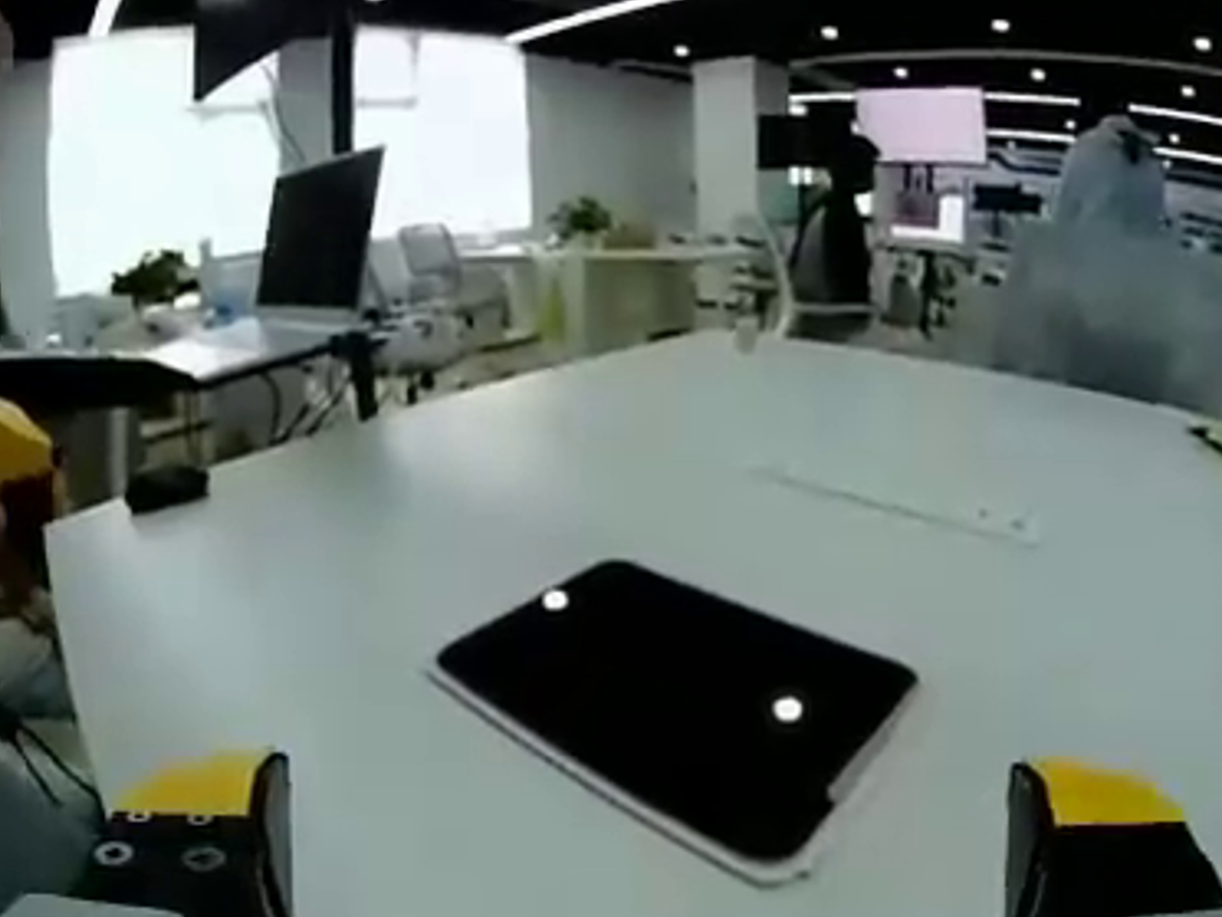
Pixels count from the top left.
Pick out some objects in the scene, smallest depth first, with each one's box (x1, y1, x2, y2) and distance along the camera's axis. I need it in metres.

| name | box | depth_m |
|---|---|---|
| black tablet | [437, 562, 916, 878] | 0.313 |
| black computer monitor | [256, 148, 384, 316] | 0.915 |
| green potted plant | [112, 250, 194, 309] | 2.341 |
| black computer monitor | [756, 102, 854, 171] | 3.868 |
| gray mesh chair | [397, 223, 509, 348] | 4.215 |
| green potted plant | [549, 197, 614, 247] | 4.399 |

